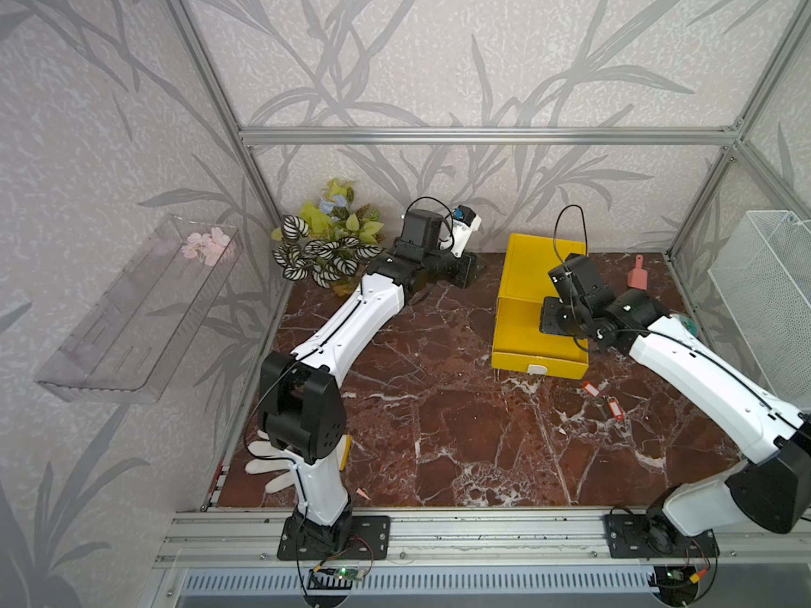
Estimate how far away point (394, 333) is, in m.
1.051
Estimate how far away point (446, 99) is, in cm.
92.1
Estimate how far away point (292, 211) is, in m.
1.145
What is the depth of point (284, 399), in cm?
51.2
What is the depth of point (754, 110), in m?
0.899
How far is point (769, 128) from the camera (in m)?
0.888
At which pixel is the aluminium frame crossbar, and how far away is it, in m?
(250, 137), 0.952 m
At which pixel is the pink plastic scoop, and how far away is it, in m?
(637, 277), 1.151 m
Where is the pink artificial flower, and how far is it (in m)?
(210, 247), 0.782 m
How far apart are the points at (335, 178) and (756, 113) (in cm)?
102.5
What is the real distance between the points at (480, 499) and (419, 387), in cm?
28.1
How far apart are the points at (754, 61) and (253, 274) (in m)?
1.280
